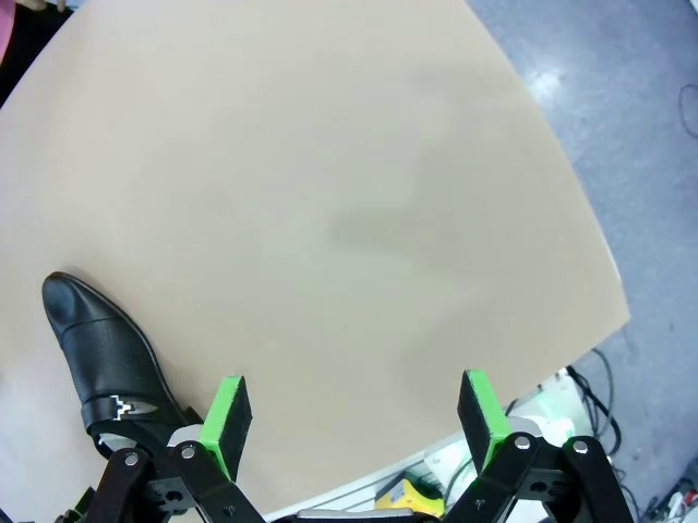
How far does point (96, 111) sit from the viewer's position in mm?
307

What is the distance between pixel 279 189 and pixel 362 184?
68 millimetres

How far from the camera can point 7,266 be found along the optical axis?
0.35 metres

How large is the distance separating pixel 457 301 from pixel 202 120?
10.66 inches

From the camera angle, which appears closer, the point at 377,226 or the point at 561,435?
the point at 377,226

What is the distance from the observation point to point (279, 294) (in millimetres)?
342

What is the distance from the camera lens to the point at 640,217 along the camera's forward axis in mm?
1140

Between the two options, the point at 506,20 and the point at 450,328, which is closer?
the point at 450,328

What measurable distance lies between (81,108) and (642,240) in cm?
158.2

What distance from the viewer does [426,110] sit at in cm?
29.7

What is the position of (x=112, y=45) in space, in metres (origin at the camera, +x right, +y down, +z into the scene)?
(-0.228, -0.217, 0.289)

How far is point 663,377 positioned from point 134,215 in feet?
6.24

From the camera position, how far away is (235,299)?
345 millimetres

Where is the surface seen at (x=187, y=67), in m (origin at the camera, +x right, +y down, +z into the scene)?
(-0.142, -0.178, 0.295)

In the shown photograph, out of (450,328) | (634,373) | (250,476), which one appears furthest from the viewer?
(634,373)

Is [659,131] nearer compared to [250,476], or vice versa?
[250,476]

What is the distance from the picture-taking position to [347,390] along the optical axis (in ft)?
1.19

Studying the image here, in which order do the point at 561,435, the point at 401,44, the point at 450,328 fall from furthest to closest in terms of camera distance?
1. the point at 561,435
2. the point at 450,328
3. the point at 401,44

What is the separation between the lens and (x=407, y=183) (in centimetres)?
31.3

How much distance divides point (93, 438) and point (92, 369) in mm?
66

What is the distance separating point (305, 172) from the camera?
31.5cm

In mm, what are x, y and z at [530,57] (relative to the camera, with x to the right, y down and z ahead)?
(587, -691, 1060)

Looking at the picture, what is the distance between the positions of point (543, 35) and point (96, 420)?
1.47 meters
